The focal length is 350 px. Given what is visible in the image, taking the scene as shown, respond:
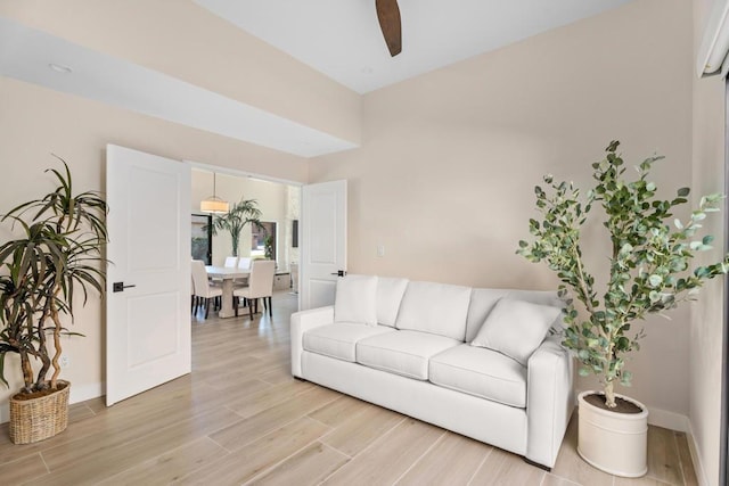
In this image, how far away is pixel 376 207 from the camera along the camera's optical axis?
4.13 m

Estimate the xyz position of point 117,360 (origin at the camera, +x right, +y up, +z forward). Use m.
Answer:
(-2.01, -0.96, 2.83)

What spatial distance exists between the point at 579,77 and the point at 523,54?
1.81ft

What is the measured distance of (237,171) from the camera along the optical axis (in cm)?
401

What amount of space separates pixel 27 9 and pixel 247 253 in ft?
24.0

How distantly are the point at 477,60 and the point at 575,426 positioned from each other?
3223 mm

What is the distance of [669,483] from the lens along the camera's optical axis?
1893mm

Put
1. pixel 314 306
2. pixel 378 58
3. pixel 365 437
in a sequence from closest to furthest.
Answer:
pixel 365 437 < pixel 378 58 < pixel 314 306

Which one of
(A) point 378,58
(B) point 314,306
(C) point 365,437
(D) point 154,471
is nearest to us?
(D) point 154,471

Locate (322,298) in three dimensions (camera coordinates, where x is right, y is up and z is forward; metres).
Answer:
(-0.54, -0.73, 4.52)

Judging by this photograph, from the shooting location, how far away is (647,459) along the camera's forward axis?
6.91ft

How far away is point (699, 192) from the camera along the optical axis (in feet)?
7.07

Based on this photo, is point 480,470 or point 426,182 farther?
point 426,182

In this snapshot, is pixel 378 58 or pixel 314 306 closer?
pixel 378 58

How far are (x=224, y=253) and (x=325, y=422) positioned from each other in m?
6.84

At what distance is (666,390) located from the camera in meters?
2.44

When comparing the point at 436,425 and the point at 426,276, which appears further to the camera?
the point at 426,276

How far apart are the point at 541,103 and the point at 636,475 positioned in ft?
8.91

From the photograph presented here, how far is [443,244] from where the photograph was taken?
3.56 m

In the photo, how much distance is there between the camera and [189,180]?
3.44 m

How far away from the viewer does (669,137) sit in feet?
8.05

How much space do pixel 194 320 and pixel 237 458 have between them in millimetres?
4161

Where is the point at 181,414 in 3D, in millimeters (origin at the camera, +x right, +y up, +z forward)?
(-1378, -1297, 2619)
